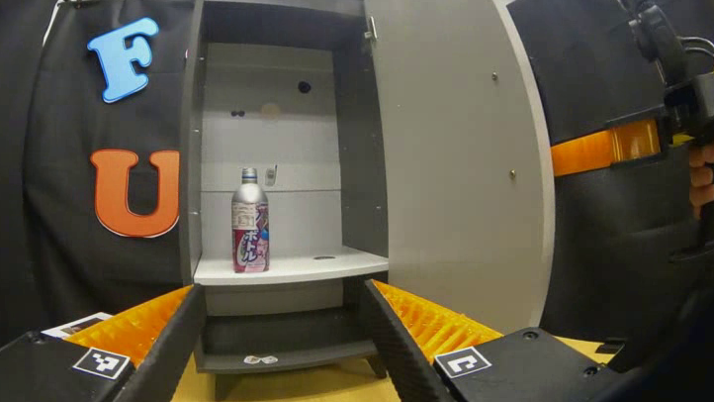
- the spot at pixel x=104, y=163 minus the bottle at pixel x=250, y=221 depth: 8.0 inches
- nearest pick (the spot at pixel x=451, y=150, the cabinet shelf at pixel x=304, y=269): the spot at pixel x=451, y=150
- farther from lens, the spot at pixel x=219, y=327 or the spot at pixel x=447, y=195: the spot at pixel x=219, y=327
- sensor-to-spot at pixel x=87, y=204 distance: 25.7 inches
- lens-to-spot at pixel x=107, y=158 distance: 27.0 inches
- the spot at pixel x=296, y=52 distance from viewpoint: 29.8 inches
